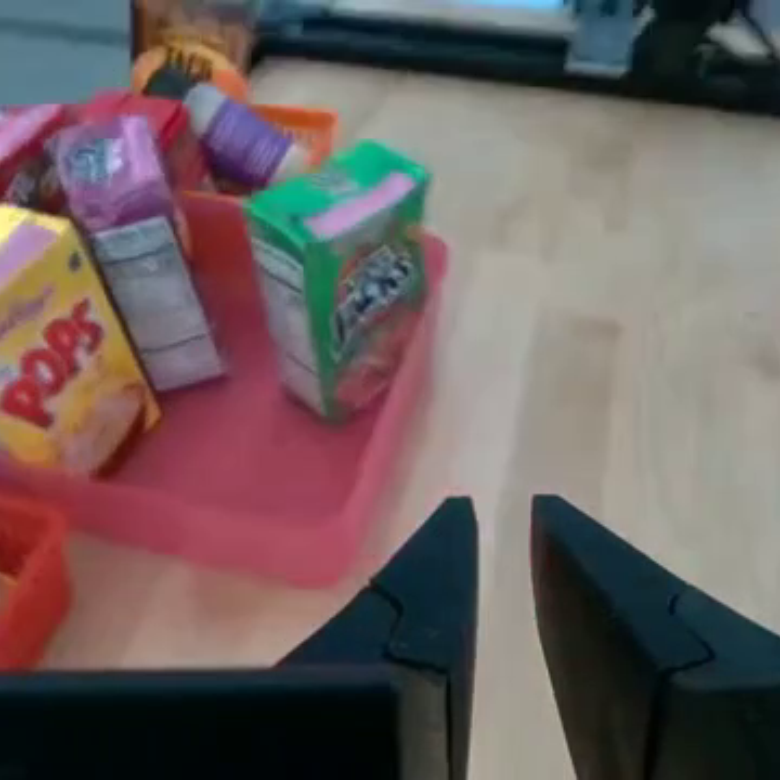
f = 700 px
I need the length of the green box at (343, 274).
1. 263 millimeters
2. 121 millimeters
2. 121 millimeters
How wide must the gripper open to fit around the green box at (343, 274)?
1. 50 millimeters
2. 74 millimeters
2. 74 millimeters
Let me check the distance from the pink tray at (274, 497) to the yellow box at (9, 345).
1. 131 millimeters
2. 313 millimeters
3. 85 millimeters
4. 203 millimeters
1. 131 millimeters
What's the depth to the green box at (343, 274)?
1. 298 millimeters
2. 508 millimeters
1. 298 millimeters
